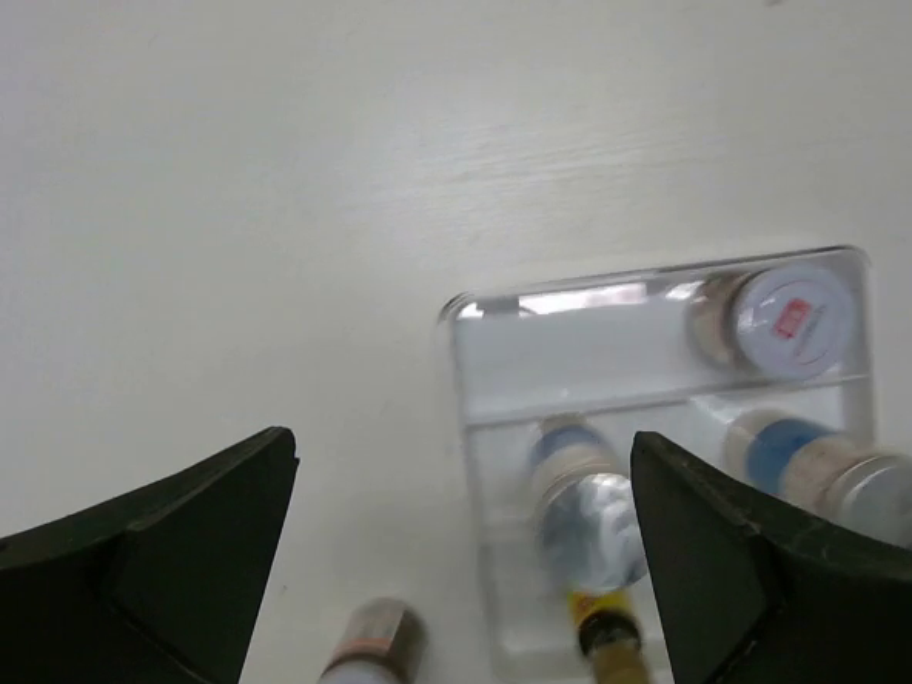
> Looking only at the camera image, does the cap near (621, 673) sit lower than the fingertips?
Yes
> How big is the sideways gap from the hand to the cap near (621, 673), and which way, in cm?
right 7.2
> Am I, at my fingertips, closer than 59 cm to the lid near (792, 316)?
Yes
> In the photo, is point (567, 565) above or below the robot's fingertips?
Below
